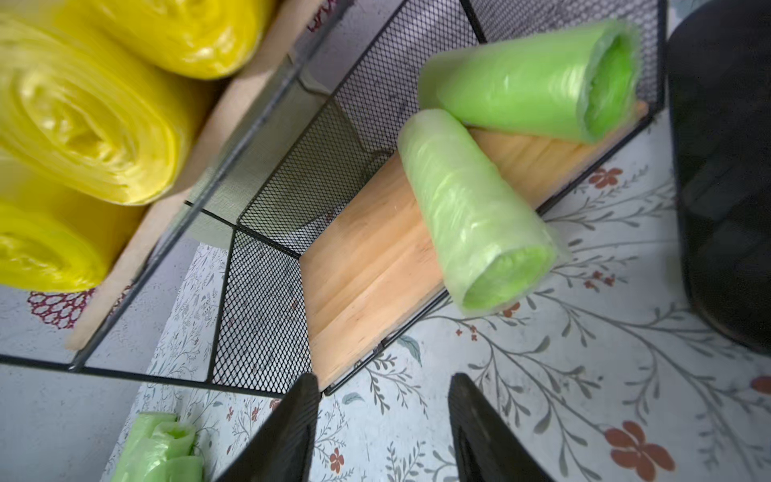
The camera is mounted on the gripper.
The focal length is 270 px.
Q1. up or down, tool frame, gripper line to the green roll at [552, 84], how far
A1. 0.091 m up

Q2. Which one, up or down in the camera frame, makes the tool point straight at the yellow roll at [199, 37]?
A2. up

Q3. What advance is still needed to bring the fingertips level with the green roll at [552, 84]?
A3. ~0.092 m

Q4. Is the green roll at [552, 84] sitting left or right of the fingertips?
A4. right

Q5. By how much should the gripper move forward to bring its tips level with the yellow roll at [199, 37]?
A5. ~0.025 m

Q6. Quick one: lateral offset from the jaws to the yellow roll at [199, 37]?
A6. 0.051 m to the left

